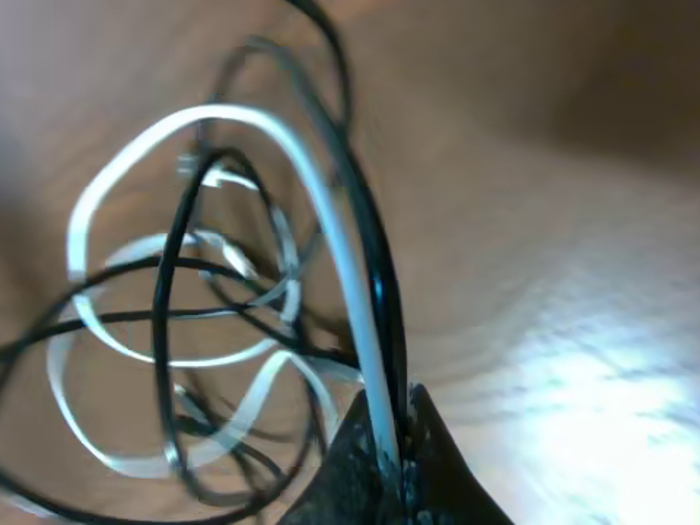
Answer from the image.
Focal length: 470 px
Let me know the depth of pixel x=32, y=436. Report lengths in millimeters.
=> 434 millimeters
What is the distance between the camera and pixel x=242, y=241 in millimeters?
=> 239 millimeters
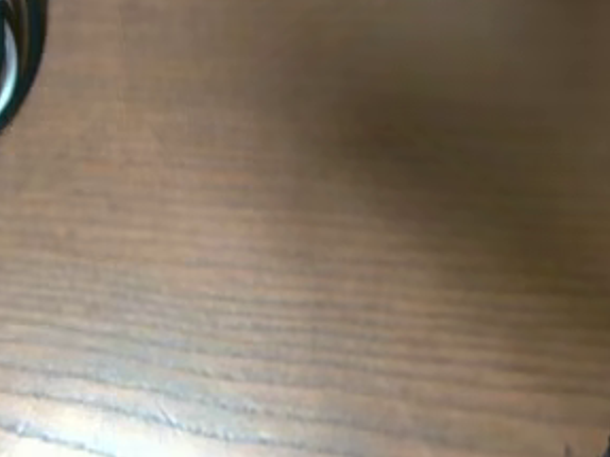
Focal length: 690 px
Let me know the depth of pixel x=124, y=194. Report lengths in millimeters.
=> 233 millimeters
What is the distance between the camera and pixel x=292, y=120 in millimeters?
=> 236 millimeters
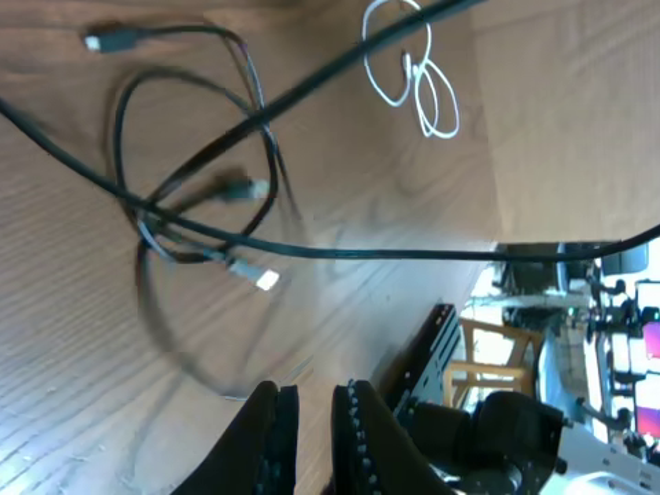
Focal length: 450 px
Let me know the depth of pixel x=255, y=175. Report lengths in millimeters.
=> 337 millimeters
What is the distance between the camera and pixel x=656, y=413 in millimeters?
=> 2617 millimeters
